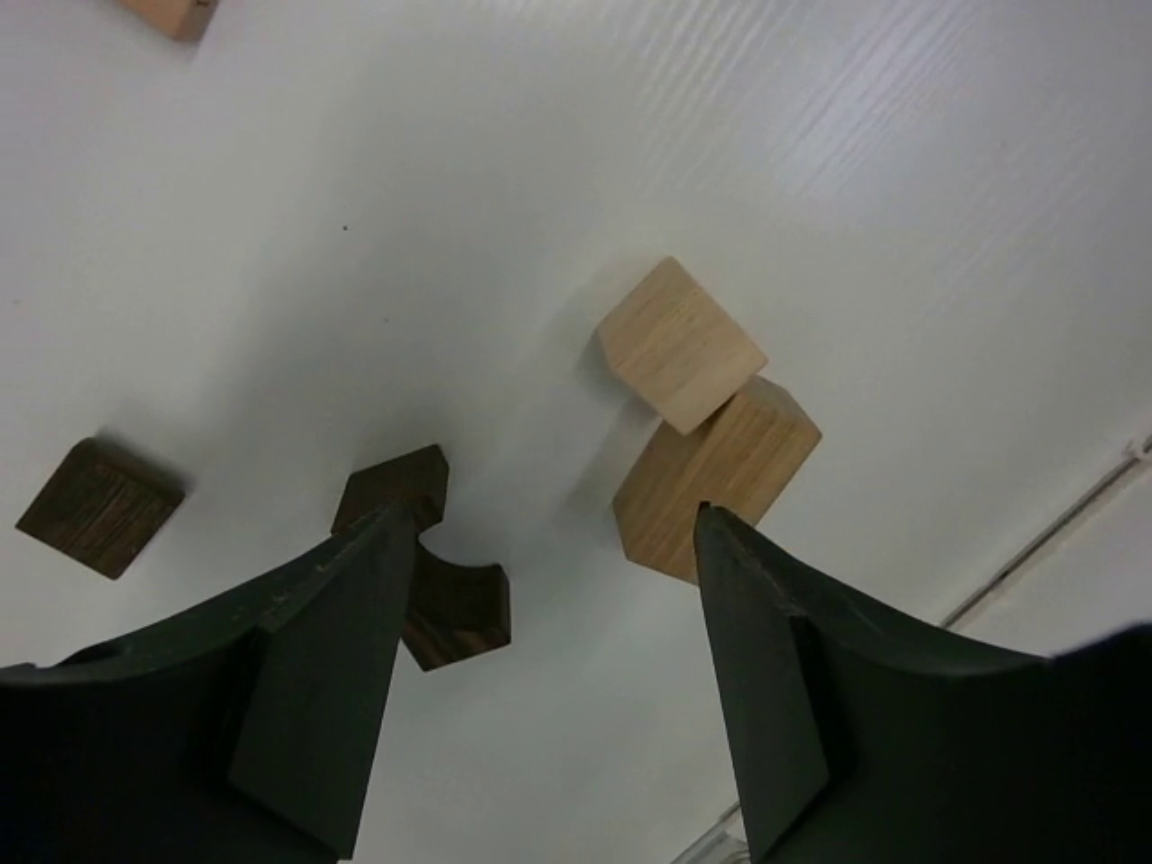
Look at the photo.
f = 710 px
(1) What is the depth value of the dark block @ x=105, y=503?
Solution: 191 mm
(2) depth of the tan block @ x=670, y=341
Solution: 173 mm
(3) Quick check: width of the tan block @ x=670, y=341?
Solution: 38 mm
